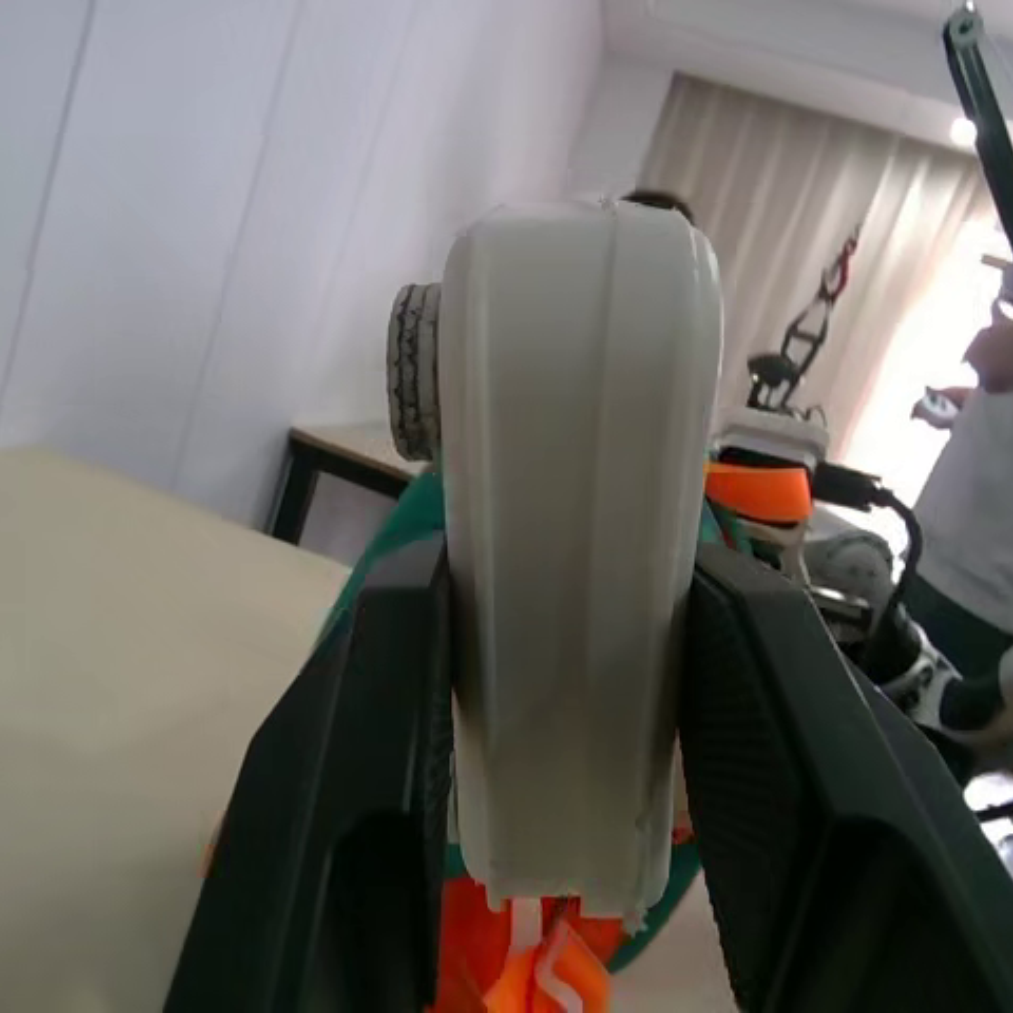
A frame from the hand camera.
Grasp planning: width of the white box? Around 2.4 cm.
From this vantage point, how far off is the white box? Around 8.1 cm.
